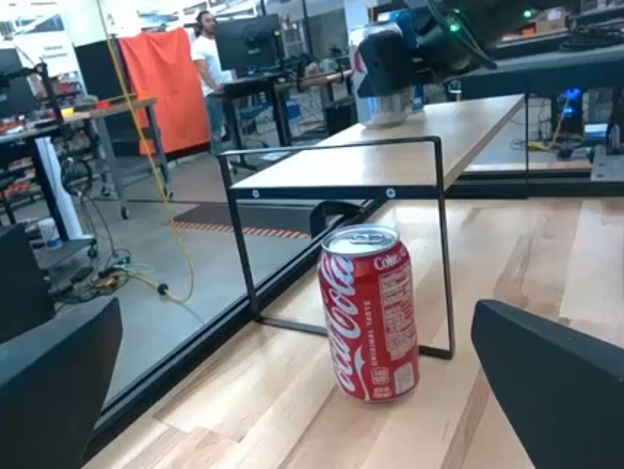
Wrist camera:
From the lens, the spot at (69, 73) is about 443.3 cm away.
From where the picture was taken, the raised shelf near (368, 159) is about 43.3 cm away.
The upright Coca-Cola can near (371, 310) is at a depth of 32.2 cm.
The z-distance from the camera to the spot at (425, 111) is 67.3 cm.
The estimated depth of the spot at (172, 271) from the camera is 289.4 cm.
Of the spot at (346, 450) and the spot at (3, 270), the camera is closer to the spot at (346, 450).
